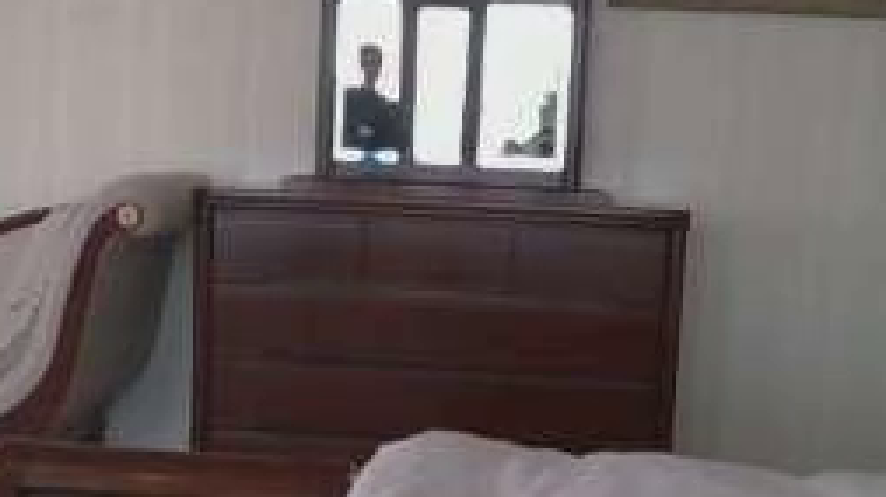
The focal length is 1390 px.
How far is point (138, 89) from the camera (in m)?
3.663
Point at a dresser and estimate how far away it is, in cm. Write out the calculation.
Position in the image: (369, 313)
Edge pixels: (196, 314), (679, 326)
Apparent size = sqrt((679 - 196)**2 + (326 - 314)**2) = 483 px
Real size ~ 112.7 cm
Depth = focal length * real size / apparent size = 1390 * 112.7 / 483 = 324.3 cm
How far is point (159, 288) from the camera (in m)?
3.489
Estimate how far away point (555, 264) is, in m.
3.205
